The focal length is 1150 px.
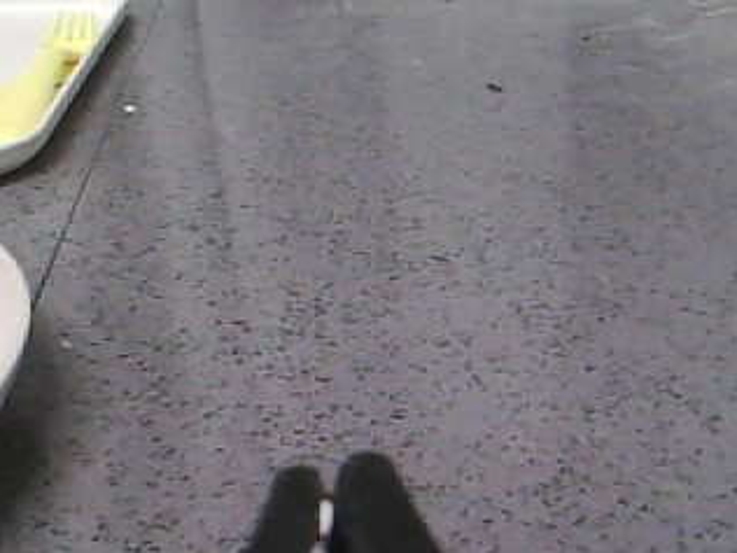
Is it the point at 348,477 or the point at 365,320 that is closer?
the point at 348,477

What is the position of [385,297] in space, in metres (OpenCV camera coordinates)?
(0.005, 0.006, 0.343)

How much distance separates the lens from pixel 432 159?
44.1cm

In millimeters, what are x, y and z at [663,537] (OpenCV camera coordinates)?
(62, 55, 248)

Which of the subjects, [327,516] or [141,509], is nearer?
[327,516]

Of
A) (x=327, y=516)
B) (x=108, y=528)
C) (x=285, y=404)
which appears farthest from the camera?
(x=285, y=404)

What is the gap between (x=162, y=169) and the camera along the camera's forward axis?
434 millimetres

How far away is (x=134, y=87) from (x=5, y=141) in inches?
4.57

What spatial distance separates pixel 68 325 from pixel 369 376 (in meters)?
0.091

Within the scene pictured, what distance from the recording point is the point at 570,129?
46.9 cm

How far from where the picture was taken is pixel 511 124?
0.475 metres

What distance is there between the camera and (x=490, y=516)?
0.835 ft

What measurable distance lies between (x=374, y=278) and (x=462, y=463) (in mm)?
94

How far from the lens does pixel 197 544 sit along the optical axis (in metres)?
0.247

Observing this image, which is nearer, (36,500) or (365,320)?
(36,500)

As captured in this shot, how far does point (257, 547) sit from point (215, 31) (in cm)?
54.4

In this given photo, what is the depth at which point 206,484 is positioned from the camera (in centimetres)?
26.5

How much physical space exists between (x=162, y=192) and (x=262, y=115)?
0.088 metres

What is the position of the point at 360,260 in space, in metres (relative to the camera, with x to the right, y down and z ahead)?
(-0.003, -0.005, 0.364)

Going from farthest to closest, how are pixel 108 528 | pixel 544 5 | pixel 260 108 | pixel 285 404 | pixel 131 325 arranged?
pixel 544 5, pixel 260 108, pixel 131 325, pixel 285 404, pixel 108 528

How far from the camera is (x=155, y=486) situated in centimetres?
26.4

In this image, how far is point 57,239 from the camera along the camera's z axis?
38.1 centimetres

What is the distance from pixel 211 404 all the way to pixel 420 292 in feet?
0.266
